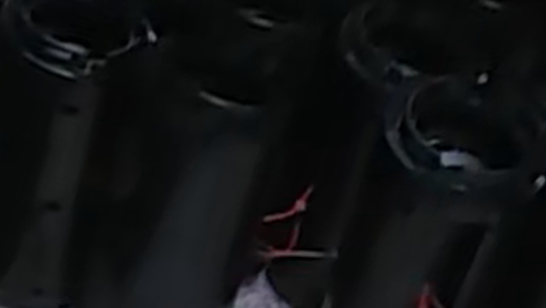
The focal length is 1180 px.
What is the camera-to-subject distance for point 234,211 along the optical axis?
1.583ft

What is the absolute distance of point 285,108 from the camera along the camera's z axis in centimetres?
44.1

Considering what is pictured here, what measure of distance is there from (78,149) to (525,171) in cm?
17.2

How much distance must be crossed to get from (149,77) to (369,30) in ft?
0.35

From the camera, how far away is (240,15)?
51.8cm

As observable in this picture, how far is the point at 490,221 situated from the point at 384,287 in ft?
0.21

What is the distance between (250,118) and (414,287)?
0.10 metres

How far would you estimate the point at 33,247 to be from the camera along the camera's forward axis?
0.53 metres

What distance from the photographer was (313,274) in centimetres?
55.2

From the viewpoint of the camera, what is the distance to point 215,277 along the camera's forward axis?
1.679 ft

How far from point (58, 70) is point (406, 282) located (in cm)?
16.0

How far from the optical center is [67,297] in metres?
0.53

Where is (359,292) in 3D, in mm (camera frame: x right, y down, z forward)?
(36, 58, 502)

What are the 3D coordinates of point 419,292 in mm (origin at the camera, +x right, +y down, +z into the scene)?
(57, 54, 468)

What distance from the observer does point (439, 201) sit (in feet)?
1.46

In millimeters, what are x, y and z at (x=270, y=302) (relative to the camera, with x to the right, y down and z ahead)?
(-1, 70, 560)

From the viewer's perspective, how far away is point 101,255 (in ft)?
1.68

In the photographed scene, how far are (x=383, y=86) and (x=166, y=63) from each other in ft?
0.29
